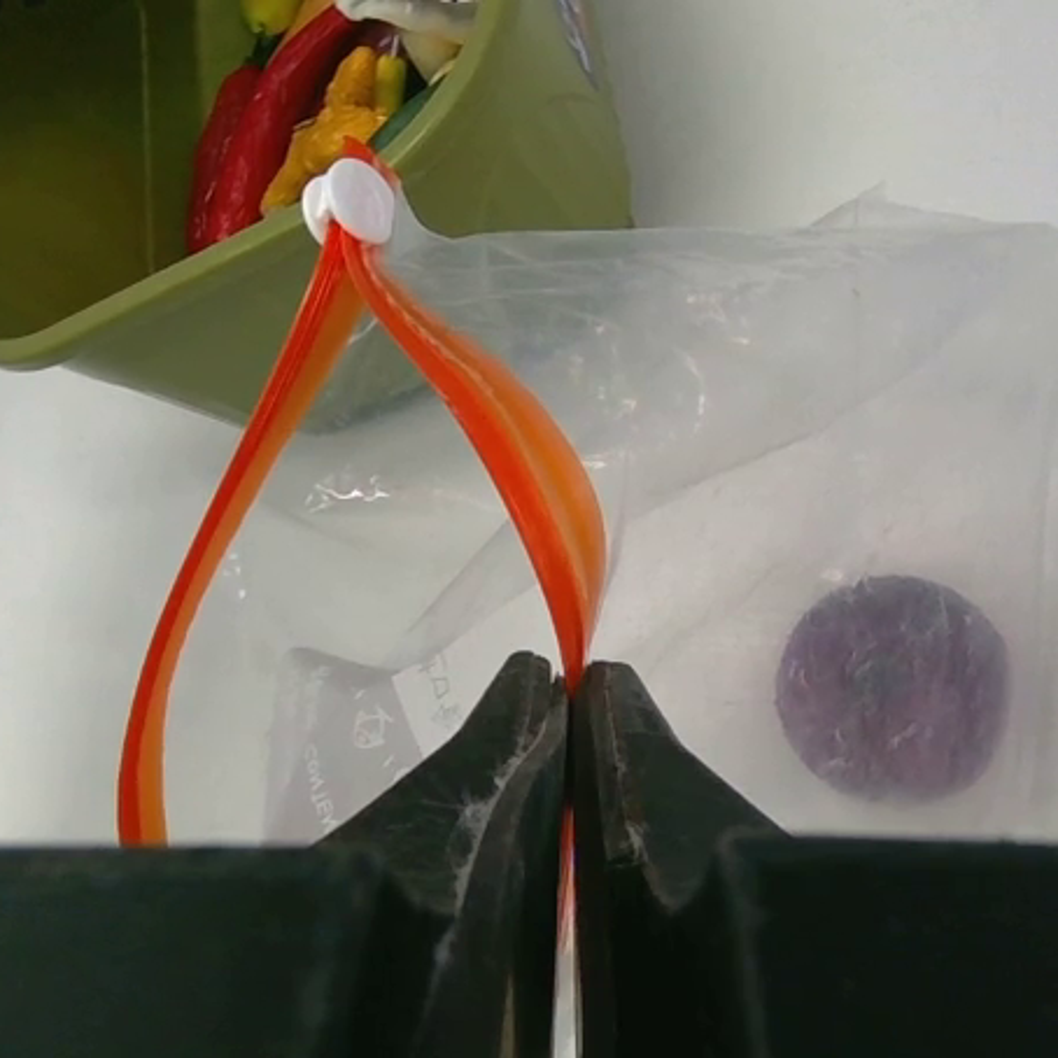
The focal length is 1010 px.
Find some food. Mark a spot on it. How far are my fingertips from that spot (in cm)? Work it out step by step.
Where the fingertips would meet: at (569, 678), depth ~ 14.9 cm
Food: at (893, 662), depth ~ 37.1 cm
Ahead = object depth - fingertip depth = 37.1 - 14.9 = 22.2 cm
Right of the fingertips ~ 11.6 cm
Down from the fingertips ~ 2.2 cm
Total distance = sqrt(ahead**2 + right**2 + down**2) = sqrt(22.2**2 + 11.6**2 + 2.2**2) = 25.1 cm
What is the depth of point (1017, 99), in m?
0.399
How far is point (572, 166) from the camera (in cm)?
38.0
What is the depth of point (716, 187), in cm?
44.9
